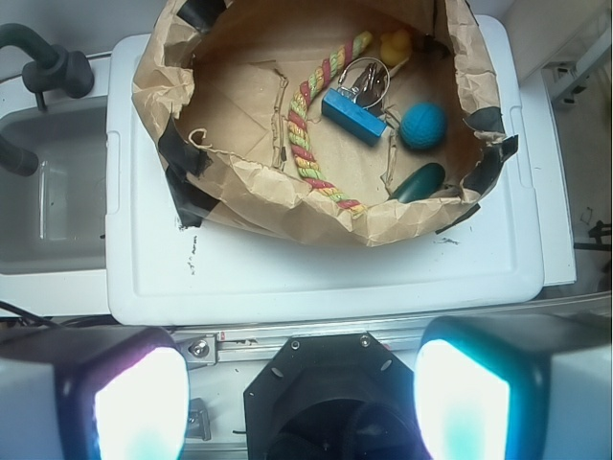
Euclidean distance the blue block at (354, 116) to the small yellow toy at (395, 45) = 8 cm
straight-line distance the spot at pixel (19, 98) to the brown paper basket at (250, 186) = 34 cm
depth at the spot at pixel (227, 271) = 29 cm
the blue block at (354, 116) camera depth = 28 cm
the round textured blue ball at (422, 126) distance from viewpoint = 27 cm
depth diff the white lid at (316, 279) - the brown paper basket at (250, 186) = 10 cm
